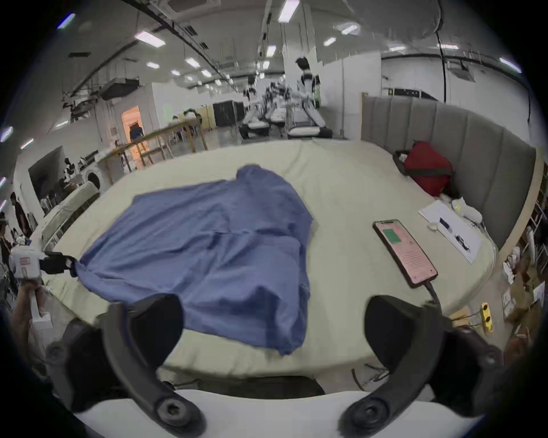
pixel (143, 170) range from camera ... 95.4 cm
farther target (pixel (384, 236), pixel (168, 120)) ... pixel (168, 120)
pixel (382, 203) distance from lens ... 36.2 cm
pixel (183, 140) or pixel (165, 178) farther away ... pixel (183, 140)
